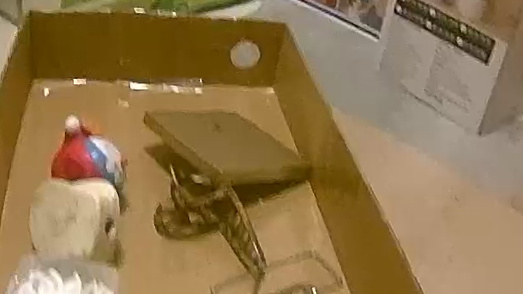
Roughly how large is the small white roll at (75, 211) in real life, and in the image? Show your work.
True size ≈ 4.1 cm
Edge pixels: (72, 257), (77, 181)
Apparent size = √((77 - 72)² + (257 - 181)²) = 76 px
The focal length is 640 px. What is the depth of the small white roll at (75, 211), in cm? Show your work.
Distance = focal length × true size / apparent size = 640 × 4.1 / 76 = 34.5 cm
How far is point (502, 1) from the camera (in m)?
0.471
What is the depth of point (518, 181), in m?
0.491
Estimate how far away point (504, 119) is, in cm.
55.8
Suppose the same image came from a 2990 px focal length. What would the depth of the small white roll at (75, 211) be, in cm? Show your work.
Distance = focal length × true size / apparent size = 2990 × 4.1 / 76 = 161.3 cm
